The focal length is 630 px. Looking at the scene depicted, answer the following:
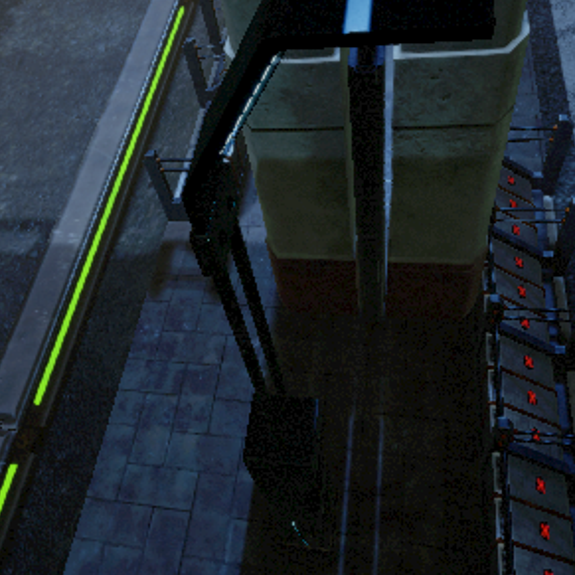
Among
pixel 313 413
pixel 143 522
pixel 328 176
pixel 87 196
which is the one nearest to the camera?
pixel 313 413

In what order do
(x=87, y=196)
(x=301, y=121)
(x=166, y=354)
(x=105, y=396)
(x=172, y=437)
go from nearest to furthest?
(x=301, y=121) → (x=172, y=437) → (x=166, y=354) → (x=105, y=396) → (x=87, y=196)

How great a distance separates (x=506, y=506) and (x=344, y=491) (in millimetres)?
1779

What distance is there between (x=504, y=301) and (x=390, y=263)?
126 centimetres

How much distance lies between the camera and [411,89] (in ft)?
15.5

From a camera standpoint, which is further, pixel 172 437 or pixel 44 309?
pixel 44 309

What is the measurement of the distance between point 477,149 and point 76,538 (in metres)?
5.42

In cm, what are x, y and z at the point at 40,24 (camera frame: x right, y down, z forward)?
(-584, -619, 1410)

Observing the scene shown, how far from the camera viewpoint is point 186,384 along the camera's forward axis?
7.36 meters

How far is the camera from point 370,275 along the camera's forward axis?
6.57m

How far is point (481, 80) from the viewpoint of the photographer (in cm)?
459

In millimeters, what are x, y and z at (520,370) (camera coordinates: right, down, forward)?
(2219, 786, 6417)

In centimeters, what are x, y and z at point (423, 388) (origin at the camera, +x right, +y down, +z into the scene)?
(143, 107, 703)

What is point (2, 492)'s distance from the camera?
7.76 meters

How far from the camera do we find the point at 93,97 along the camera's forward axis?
12.3 meters

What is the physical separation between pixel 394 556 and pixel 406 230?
3.06 metres

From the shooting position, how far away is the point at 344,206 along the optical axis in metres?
5.91

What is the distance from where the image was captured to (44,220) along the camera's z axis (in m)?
10.6

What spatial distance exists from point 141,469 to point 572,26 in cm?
899

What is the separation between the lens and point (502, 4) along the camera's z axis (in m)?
4.14

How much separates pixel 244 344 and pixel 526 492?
3874 millimetres

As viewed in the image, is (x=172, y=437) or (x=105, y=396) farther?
(x=105, y=396)

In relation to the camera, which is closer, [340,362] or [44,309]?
[340,362]
